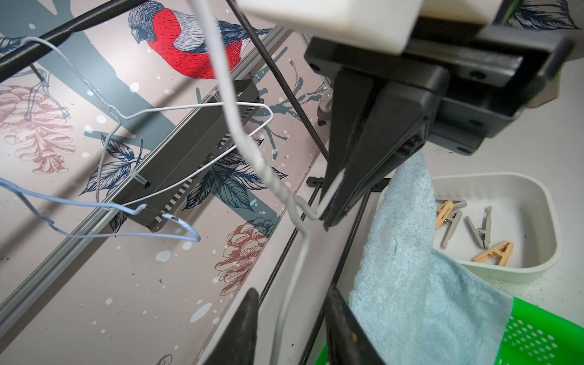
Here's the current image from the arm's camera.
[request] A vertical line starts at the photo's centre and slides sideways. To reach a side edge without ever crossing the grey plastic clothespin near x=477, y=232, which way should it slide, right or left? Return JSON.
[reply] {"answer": "left"}
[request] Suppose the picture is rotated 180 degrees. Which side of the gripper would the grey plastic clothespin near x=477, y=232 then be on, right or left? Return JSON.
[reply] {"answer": "left"}
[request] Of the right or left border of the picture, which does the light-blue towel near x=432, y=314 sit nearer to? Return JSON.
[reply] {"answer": "right"}
